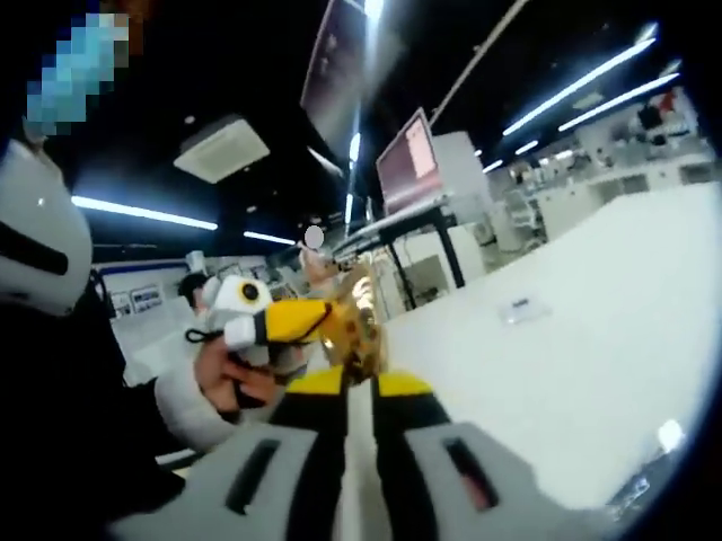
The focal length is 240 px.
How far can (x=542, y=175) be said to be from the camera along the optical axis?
10.879 feet

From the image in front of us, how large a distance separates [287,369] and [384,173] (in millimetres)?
726

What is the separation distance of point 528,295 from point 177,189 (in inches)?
153.54

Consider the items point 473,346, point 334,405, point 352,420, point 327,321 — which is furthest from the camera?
point 473,346

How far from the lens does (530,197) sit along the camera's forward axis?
2.472 meters

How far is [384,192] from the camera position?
81.5cm

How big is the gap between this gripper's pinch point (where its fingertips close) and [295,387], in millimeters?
53

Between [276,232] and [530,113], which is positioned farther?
[276,232]

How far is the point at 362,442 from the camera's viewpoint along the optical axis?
15.0cm

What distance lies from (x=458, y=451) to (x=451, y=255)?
73.1 cm

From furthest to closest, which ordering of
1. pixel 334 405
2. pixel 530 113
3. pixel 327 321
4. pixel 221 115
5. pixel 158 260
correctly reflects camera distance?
pixel 158 260 > pixel 530 113 > pixel 221 115 > pixel 327 321 > pixel 334 405

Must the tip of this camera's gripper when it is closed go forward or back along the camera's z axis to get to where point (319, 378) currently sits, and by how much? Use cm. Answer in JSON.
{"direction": "back", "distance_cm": 2.5}

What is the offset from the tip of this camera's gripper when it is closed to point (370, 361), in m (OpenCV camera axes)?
(-0.005, 0.002, 0.010)

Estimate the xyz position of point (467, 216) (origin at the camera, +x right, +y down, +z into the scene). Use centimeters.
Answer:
(197.8, -93.3, 399.6)

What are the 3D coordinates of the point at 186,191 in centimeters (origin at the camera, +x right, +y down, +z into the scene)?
(-265.6, -116.9, 276.6)

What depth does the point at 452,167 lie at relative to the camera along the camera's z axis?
410.6cm

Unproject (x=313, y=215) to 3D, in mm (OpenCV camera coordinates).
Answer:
(-1092, -1188, 5290)

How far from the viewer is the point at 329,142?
874mm

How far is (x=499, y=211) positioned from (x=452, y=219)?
1.156 m

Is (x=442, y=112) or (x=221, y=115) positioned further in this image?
(x=442, y=112)

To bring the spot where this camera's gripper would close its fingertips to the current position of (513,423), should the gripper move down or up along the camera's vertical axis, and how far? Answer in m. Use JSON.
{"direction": "down", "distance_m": 0.048}

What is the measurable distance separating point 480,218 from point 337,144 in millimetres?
3738

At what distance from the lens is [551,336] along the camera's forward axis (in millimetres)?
165

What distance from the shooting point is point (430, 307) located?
15.81 inches

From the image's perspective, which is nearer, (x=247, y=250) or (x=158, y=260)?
(x=158, y=260)

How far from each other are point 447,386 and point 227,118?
2695 millimetres

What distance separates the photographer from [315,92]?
2.356 feet
